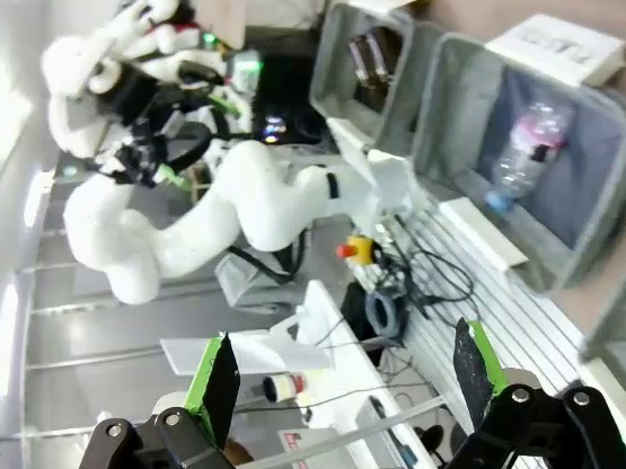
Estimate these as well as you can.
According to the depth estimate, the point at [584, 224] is 0.4 metres from the camera.
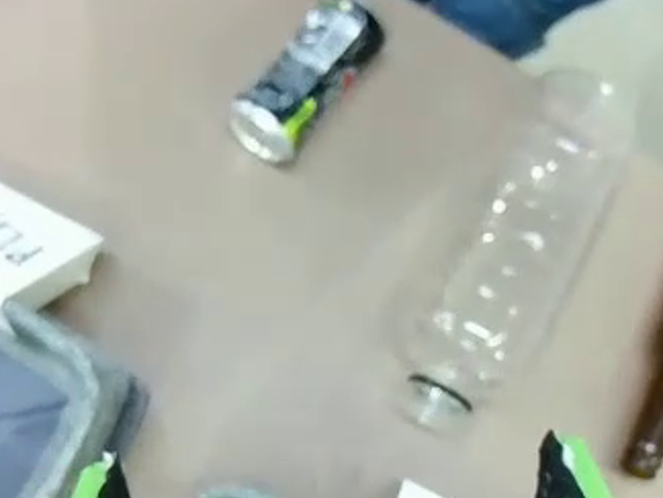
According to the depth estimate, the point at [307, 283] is 0.5 metres from the camera.
